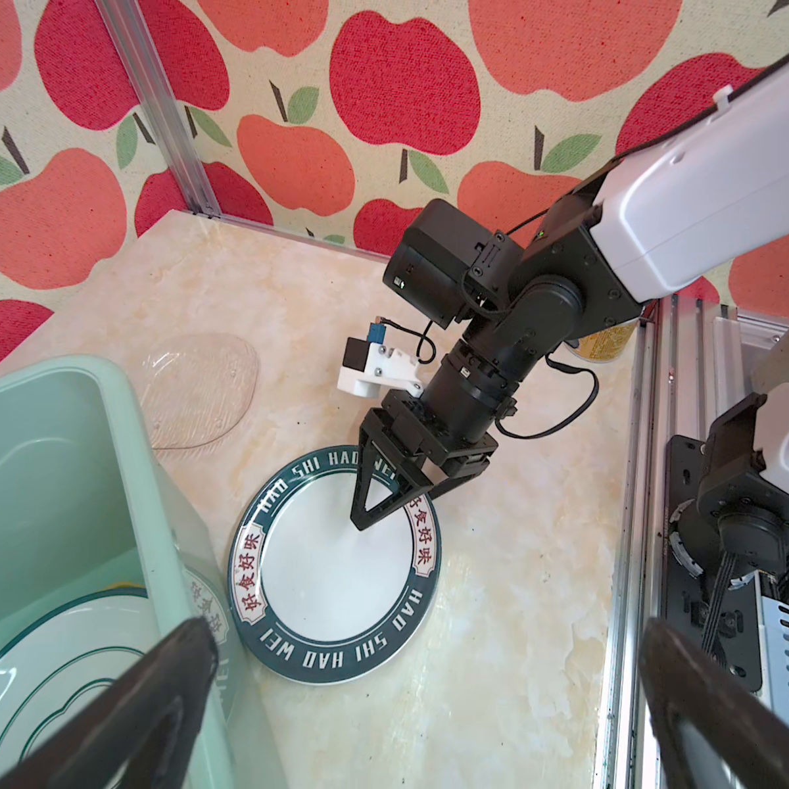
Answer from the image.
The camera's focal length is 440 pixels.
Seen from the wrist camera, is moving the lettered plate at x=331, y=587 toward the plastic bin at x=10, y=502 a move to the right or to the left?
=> left
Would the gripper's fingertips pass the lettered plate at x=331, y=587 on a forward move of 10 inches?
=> yes
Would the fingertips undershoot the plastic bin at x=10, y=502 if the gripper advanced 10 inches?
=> no
